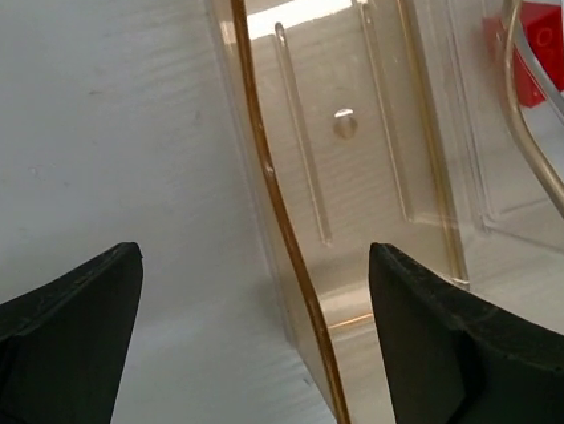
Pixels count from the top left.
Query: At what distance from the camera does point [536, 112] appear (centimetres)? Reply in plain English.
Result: Point [536, 112] is at a depth of 20.2cm.
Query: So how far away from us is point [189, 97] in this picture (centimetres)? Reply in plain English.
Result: From the lens, point [189, 97] is about 17.3cm away.
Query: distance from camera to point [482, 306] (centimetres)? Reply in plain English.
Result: From where the picture was taken, point [482, 306] is about 9.6cm away.
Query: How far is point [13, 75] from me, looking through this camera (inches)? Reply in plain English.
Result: From the lens, point [13, 75] is about 6.3in away.
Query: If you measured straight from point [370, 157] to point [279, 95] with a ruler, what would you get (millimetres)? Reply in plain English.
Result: Point [279, 95] lies at a distance from point [370, 157] of about 40mm.
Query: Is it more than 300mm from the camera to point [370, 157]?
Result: No.
